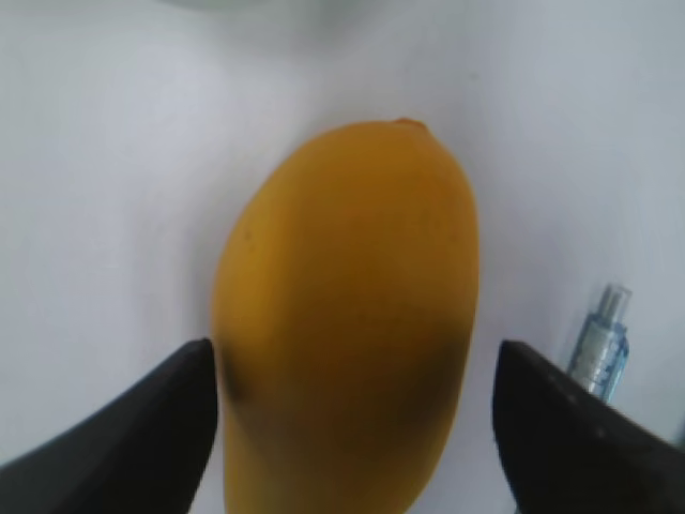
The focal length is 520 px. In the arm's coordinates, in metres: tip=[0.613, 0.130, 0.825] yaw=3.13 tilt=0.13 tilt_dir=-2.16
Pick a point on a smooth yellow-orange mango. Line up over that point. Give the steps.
Smooth yellow-orange mango: at (346, 289)
Going straight down, the gripper lands at: (354, 393)
Offset right in the picture ~ -0.002 m
Offset up in the picture ~ 0.029 m
Picture right, in the arm's axes = (cos(yaw), sin(yaw)) = (cos(3.13), sin(3.13)) = (-1.000, 0.012)
Picture up, in the arm's axes = (-sin(yaw), cos(yaw)) = (-0.012, -1.000)
Move = offset right * picture right + offset up * picture up = -0.002 * (-1.000, 0.012) + 0.029 * (-0.012, -1.000) = (0.002, -0.029) m
Target = tip + move = (0.613, 0.130) + (0.002, -0.029) = (0.615, 0.101) m
Distance to move = sqrt(0.002**2 + (-0.029)**2) = 0.029 m
Already lined up (within 0.02 m)? 0.029 >= 0.02, so no
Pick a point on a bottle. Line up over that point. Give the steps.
Bottle: at (600, 356)
Going straight down, the gripper lands at: (354, 393)
Offset right in the picture ~ 0.080 m
Offset up in the picture ~ -0.011 m (measured parallel to the ground, though from here the point appears above the landing spot)
Picture right, in the arm's axes = (cos(yaw), sin(yaw)) = (cos(3.13), sin(3.13)) = (-1.000, 0.012)
Picture up, in the arm's axes = (-sin(yaw), cos(yaw)) = (-0.012, -1.000)
Move = offset right * picture right + offset up * picture up = 0.080 * (-1.000, 0.012) + (-0.011) * (-0.012, -1.000) = (-0.080, 0.012) m
Target = tip + move = (0.613, 0.130) + (-0.080, 0.012) = (0.533, 0.142) m
Distance to move = sqrt((-0.080)**2 + 0.012**2) = 0.081 m
Already lined up (within 0.02 m)? 0.081 >= 0.02, so no
